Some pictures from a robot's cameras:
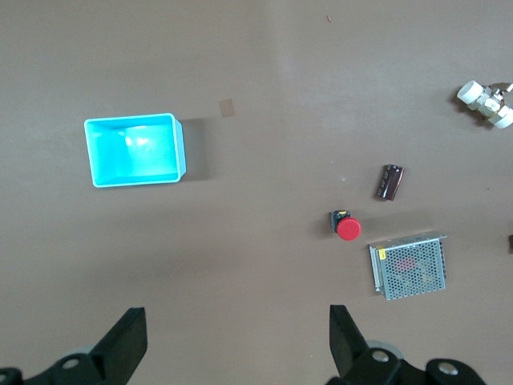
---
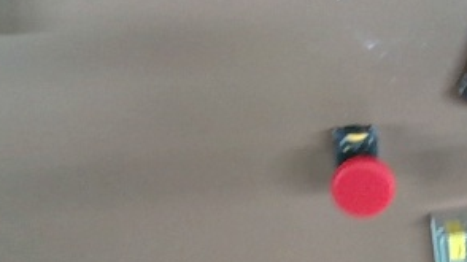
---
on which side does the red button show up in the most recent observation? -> right
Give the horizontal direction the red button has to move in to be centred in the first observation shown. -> left
